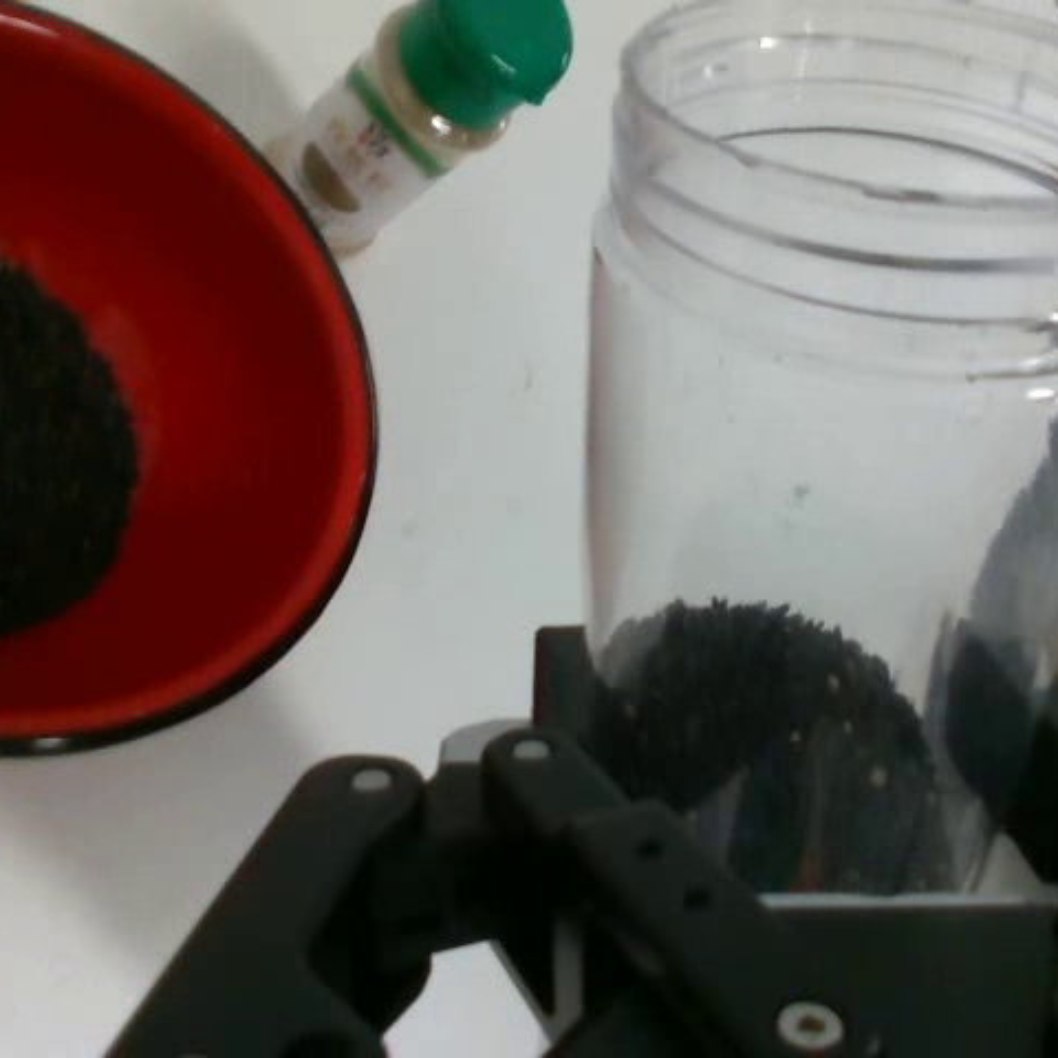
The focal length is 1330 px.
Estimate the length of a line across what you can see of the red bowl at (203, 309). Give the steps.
Actual size ≈ 15.0 cm
Edges: (124, 49), (124, 737)
Size in the image = 737 - 49 = 688 px
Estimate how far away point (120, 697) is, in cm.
26.6
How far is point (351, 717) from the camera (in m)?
0.362
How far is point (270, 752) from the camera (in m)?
0.344
